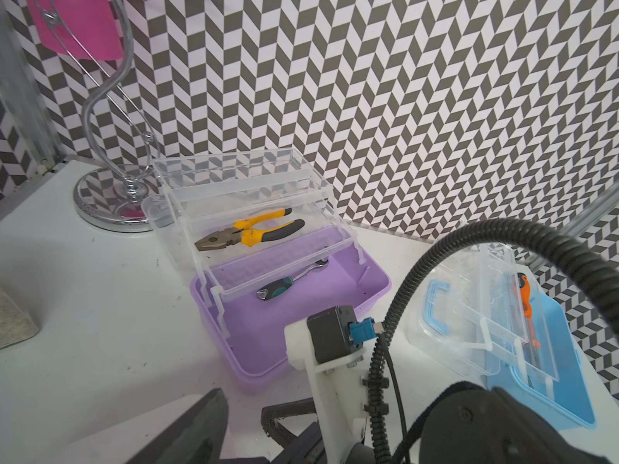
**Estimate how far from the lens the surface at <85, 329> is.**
350 mm

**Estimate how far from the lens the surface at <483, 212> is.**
658 mm

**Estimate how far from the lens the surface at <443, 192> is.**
613 mm

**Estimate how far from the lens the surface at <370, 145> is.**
532 mm

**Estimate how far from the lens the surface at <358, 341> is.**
171 mm

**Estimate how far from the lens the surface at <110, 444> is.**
282 mm

